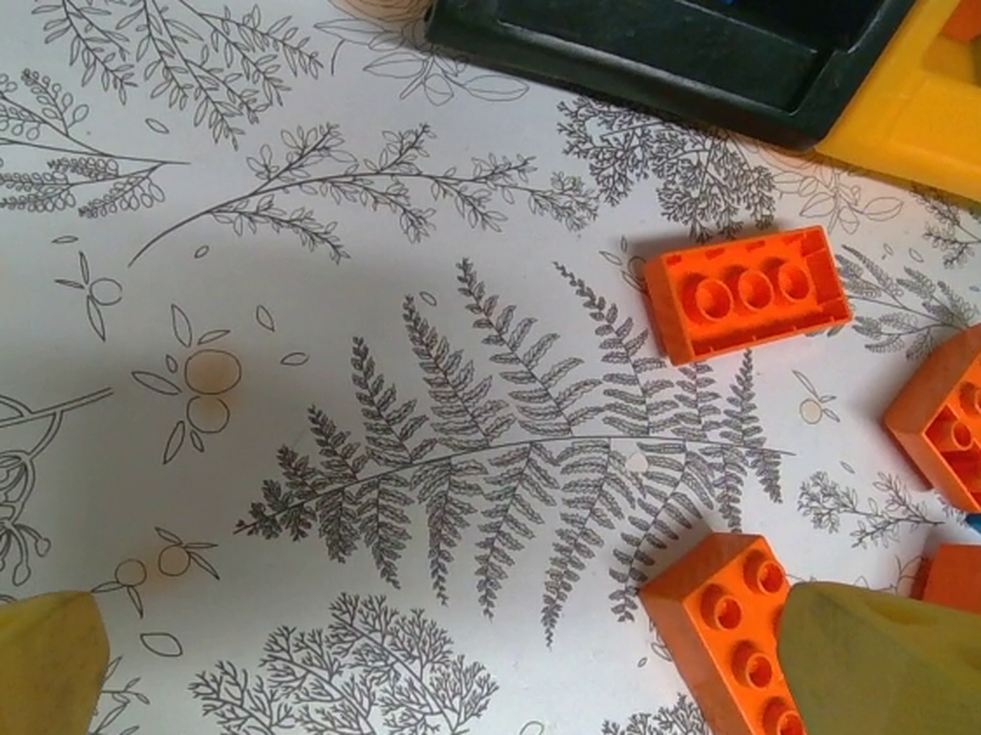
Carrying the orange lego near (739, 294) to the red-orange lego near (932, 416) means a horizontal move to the right in the frame.
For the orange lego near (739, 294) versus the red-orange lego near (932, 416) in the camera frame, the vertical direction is up.
